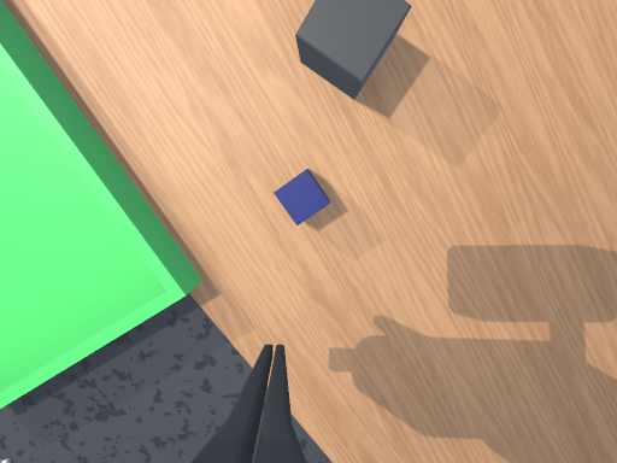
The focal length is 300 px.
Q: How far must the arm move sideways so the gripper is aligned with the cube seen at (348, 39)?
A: 1.1 inches to the right
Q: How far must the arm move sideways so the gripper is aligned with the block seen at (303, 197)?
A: 0.3 inches to the right
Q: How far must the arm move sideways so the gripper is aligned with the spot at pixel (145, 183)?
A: 3.4 inches to the left
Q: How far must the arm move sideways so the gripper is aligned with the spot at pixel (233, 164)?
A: 1.3 inches to the left
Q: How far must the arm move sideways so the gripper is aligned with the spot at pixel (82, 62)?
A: 4.5 inches to the left
